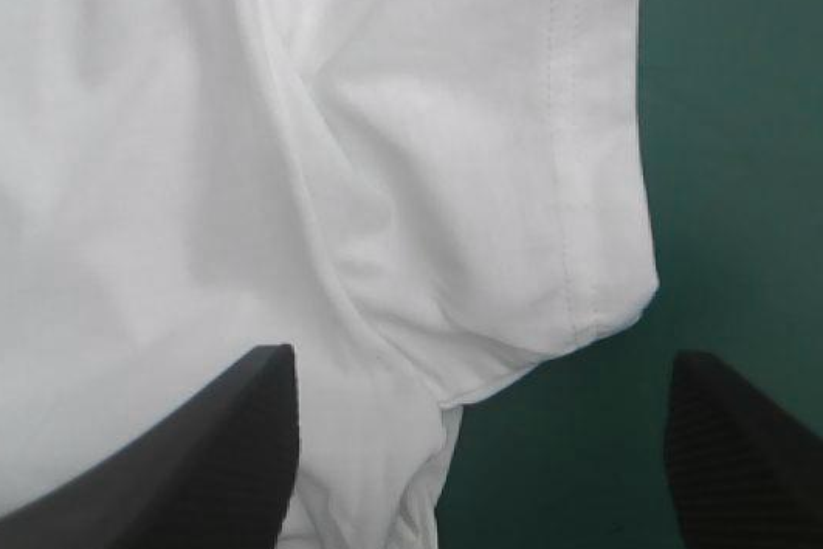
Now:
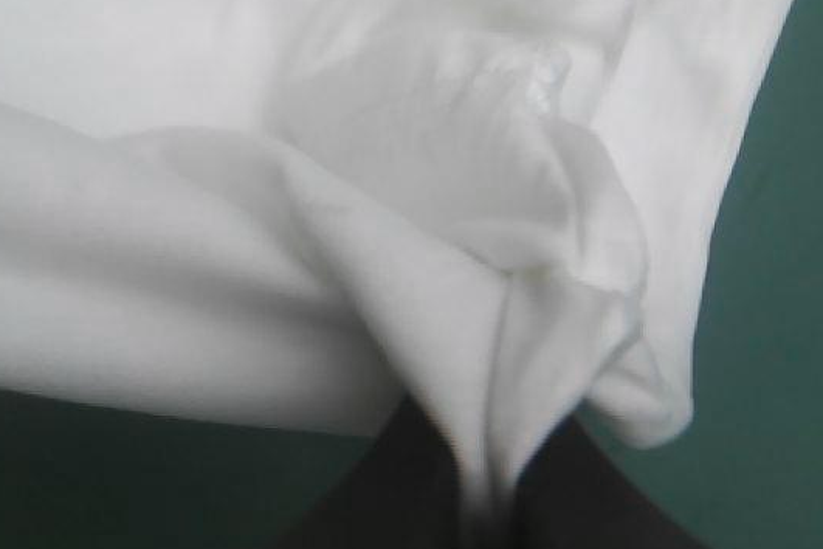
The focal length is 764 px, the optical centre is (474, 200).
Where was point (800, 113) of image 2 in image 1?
out of view
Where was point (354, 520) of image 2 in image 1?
on the gripper
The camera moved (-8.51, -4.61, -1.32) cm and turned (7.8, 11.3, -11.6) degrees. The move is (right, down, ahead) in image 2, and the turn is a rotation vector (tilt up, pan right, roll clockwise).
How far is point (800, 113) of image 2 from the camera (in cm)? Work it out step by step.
Same point in image 1: out of view, so can't triangulate
Estimated depth: about 23.1 cm
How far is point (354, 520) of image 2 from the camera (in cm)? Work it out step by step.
Same point in image 1: it moves with the camera, so can't triangulate
Estimated depth: about 7.3 cm
